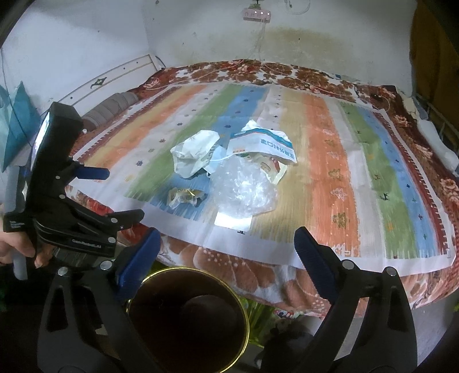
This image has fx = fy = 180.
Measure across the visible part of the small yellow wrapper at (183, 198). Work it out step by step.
Real size ≈ 7.5 cm
Edge pixels: (167, 197), (203, 200)
Apparent size = sqrt((203 - 167)^2 + (200 - 197)^2) = 36 px
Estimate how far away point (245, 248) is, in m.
0.28
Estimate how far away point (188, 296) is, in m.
0.44
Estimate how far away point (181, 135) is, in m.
0.54
